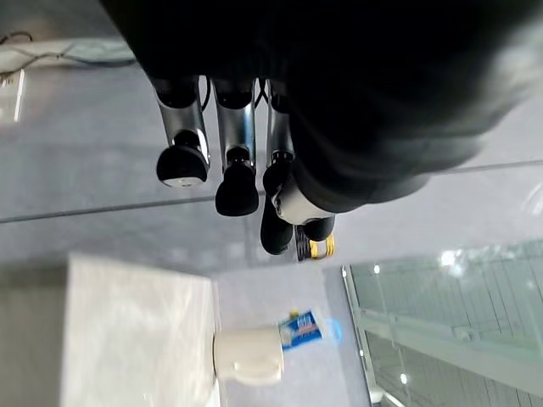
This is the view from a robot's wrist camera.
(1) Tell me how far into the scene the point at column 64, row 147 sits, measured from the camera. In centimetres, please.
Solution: 65.7 centimetres.
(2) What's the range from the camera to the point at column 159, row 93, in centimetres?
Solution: 11.8 centimetres.
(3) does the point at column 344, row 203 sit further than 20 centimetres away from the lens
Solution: Nope.
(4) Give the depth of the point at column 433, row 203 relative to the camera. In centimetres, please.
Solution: 72.4 centimetres.
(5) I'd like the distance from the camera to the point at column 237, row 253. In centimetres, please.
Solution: 63.7 centimetres.
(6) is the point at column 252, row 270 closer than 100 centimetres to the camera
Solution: Yep.
